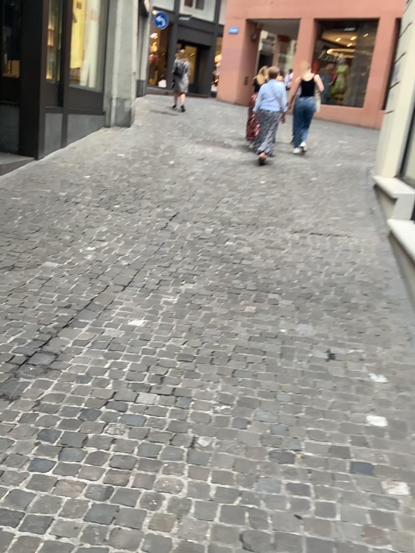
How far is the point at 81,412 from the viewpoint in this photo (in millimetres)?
2536

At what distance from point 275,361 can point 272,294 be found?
3.59 feet

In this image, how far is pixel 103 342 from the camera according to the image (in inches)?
128

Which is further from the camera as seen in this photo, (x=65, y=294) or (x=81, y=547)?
(x=65, y=294)

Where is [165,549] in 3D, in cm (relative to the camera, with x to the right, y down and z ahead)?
(-13, 87, 179)

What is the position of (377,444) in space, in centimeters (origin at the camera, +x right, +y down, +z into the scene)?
(75, 74, 248)

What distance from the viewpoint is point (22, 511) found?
1.89 meters

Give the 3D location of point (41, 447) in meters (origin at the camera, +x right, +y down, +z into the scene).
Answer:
(-0.66, 0.68, 2.26)

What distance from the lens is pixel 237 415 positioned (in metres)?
2.63

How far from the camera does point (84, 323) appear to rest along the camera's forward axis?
3.48 metres

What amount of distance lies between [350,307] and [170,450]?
2251 millimetres

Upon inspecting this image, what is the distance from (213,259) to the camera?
16.0 ft

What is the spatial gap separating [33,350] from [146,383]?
2.24 feet

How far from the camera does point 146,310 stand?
3.78 metres

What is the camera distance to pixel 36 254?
4.51 m

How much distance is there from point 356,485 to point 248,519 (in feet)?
1.62

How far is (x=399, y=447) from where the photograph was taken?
2465mm

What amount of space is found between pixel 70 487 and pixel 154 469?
12.7 inches

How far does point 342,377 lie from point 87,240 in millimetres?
2700
